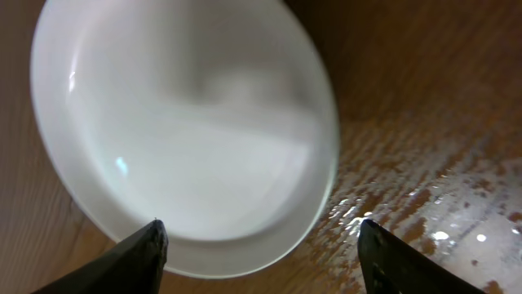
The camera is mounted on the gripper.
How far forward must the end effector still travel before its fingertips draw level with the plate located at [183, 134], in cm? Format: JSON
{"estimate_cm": 8.8}
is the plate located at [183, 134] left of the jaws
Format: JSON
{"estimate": true}
